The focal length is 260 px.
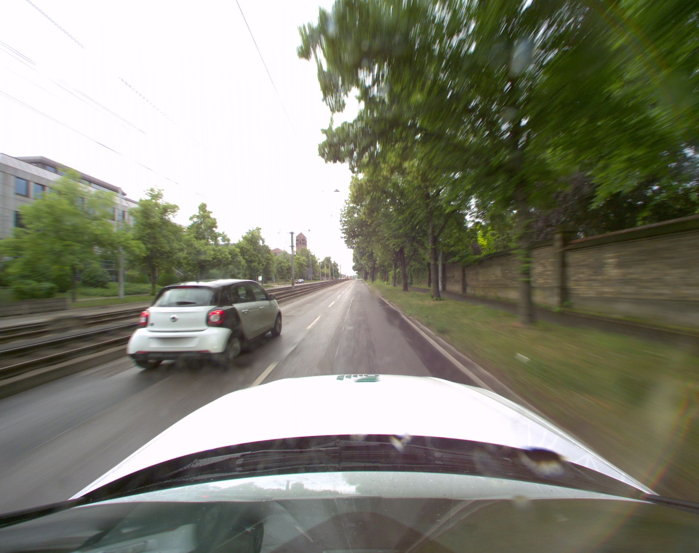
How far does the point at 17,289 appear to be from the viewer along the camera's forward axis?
1879 cm

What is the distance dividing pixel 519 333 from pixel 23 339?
12.5 metres

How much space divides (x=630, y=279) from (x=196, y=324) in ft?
34.2

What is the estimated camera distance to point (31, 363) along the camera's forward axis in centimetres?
453

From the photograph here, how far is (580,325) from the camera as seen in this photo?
19.4 ft

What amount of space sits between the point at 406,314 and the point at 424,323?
2068 mm

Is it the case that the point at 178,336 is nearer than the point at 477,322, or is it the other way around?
the point at 178,336

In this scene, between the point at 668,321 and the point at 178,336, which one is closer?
the point at 178,336

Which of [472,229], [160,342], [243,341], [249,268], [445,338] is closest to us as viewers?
[160,342]

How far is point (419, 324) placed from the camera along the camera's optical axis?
750cm

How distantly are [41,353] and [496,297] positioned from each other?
1658 cm

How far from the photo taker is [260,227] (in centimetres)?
5176

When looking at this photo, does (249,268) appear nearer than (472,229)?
No

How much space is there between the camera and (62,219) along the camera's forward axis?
17.7 meters

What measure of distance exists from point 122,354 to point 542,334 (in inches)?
284

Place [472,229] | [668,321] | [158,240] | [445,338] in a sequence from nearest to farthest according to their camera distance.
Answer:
[445,338], [668,321], [472,229], [158,240]

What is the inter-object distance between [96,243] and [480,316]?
2718 cm

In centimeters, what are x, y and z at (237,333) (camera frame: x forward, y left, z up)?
(467, 208, -104)

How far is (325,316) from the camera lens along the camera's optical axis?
1017cm

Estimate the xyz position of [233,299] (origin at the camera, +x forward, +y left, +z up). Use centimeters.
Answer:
(486, 224, -45)

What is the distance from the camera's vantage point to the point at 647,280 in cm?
674

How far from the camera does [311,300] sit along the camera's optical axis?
16717 millimetres

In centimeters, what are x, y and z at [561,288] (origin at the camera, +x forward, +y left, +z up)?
(927, -733, -48)
